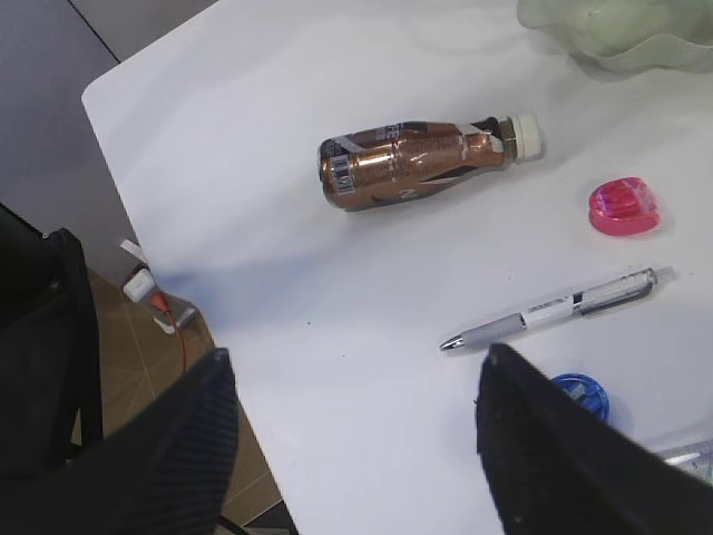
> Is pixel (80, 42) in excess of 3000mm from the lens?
no
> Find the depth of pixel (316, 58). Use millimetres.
Around 606mm.
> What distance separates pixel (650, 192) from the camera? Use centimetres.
It's roughly 37cm from the lens.
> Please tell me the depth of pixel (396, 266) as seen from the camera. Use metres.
Roughly 0.41m from the viewpoint.
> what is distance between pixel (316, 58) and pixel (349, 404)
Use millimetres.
Around 398mm, point to point.
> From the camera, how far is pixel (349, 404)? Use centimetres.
That's 36cm.
